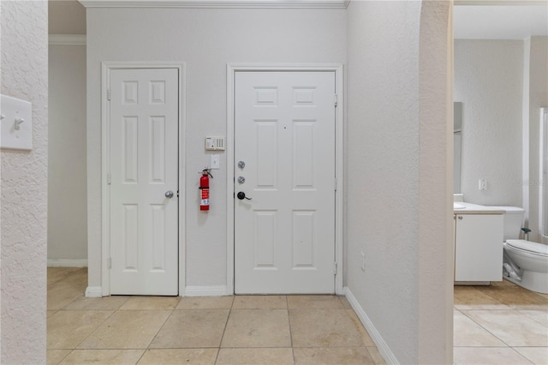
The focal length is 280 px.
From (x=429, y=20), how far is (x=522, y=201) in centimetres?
304

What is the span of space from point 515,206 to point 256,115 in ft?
10.3

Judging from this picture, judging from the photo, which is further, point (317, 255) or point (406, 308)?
point (317, 255)

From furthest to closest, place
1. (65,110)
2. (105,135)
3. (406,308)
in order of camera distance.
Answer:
(65,110), (105,135), (406,308)

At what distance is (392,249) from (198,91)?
2.05 m

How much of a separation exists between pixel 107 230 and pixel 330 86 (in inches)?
95.1

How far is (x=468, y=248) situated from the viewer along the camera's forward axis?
266 cm

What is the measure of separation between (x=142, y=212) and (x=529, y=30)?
4478mm

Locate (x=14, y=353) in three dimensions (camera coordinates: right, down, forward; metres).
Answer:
(-0.62, 0.41, 0.67)

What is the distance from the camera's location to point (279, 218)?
2.56 meters

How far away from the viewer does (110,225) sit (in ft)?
8.36

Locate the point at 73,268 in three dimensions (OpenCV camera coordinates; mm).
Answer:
(-2349, 1007, 3262)

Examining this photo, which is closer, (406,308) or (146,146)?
(406,308)

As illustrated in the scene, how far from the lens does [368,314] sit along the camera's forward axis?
1968 mm

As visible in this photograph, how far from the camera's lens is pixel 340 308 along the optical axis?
2281mm

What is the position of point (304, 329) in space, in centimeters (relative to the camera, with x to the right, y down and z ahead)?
(22, 104, 198)

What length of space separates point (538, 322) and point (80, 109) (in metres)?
4.84

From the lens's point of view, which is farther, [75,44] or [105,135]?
[75,44]

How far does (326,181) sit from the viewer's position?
255 centimetres

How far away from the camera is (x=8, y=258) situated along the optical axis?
2.13ft

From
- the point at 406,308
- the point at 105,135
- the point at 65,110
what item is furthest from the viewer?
the point at 65,110

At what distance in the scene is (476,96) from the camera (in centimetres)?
319

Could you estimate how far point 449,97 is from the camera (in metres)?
1.27
